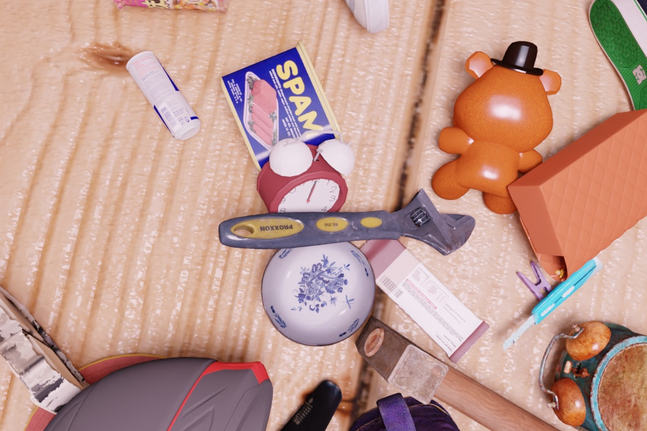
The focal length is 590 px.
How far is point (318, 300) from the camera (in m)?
0.58
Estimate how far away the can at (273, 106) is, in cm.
61.0
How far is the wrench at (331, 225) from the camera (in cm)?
58.3
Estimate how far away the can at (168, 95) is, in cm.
61.5
